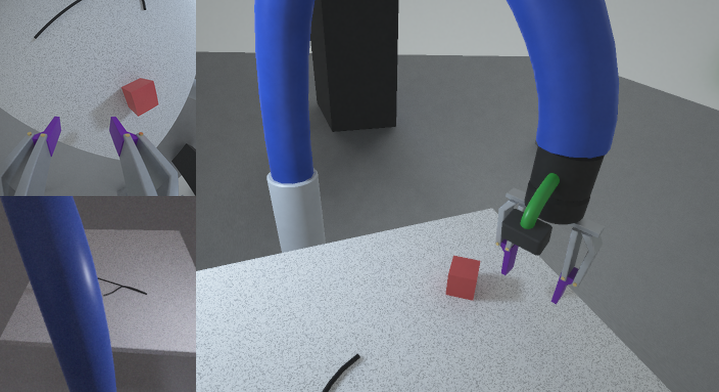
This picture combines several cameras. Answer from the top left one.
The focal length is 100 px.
pixel 4,57 camera depth (millimeters): 121
which nearer the cube at 140,95 or pixel 38,115: cube at 140,95
pixel 12,119 depth (from camera) (millimeters): 795
line length the cube at 140,95 to pixel 74,79 (millimeters): 101
pixel 179,131 z-depth (millimeters): 1116
pixel 166,156 distance from viewpoint (millimeters): 1255
pixel 88,124/pixel 74,79 farther from lens: pixel 88,124
line length pixel 88,124 to pixel 38,115 (millimeters): 97
